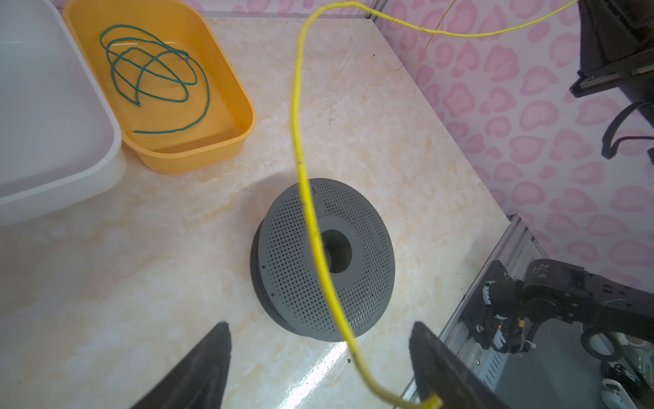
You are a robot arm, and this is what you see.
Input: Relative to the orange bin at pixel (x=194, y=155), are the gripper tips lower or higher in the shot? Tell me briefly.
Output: In the shot, the gripper tips appear lower than the orange bin at pixel (x=194, y=155).
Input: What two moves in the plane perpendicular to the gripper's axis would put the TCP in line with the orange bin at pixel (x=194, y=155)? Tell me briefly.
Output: Correction is 14.8 centimetres to the left and 1.2 centimetres up.
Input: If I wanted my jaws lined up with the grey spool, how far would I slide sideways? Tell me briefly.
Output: 6.0 centimetres to the right.
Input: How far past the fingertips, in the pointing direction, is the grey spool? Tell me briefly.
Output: The grey spool is 19.2 centimetres ahead.
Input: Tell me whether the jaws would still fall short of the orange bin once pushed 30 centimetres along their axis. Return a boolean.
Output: False
